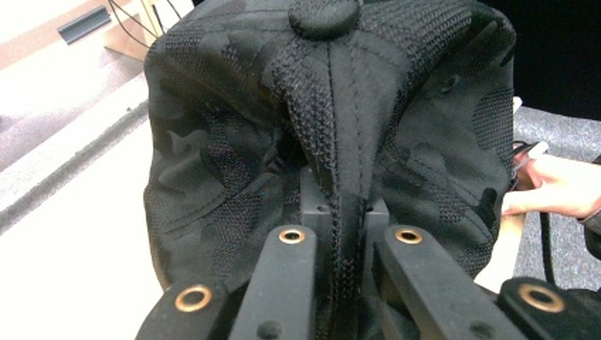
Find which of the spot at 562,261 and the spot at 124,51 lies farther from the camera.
The farther one is the spot at 124,51.
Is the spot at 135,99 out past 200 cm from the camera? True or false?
false
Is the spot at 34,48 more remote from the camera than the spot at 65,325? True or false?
true
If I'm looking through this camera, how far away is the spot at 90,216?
Approximately 44.4 cm.
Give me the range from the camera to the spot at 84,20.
About 125.7 cm.
